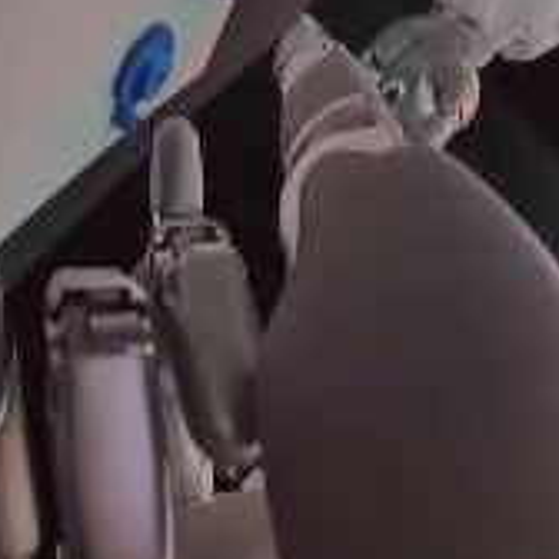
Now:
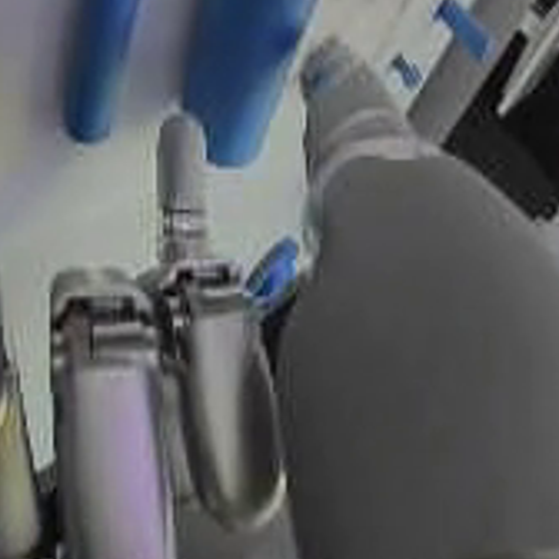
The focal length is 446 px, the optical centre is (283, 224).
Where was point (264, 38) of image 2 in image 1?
out of view
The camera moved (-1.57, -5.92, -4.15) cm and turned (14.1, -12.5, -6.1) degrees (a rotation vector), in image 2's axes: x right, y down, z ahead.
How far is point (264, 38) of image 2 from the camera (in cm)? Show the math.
In image 1: out of view, so can't triangulate
Depth ~ 12.5 cm
